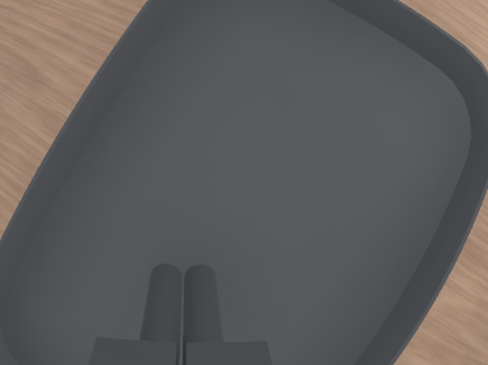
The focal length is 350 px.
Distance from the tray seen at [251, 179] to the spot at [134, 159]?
5.5 centimeters
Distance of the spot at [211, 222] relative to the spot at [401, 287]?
9.7 centimeters
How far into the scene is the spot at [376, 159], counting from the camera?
15.9 centimeters
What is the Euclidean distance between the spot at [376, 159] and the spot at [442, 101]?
5.2 centimeters
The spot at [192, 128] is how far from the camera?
15.9 centimeters
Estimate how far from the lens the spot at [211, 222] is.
15.6 centimeters
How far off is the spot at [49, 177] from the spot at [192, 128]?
7.0 centimeters
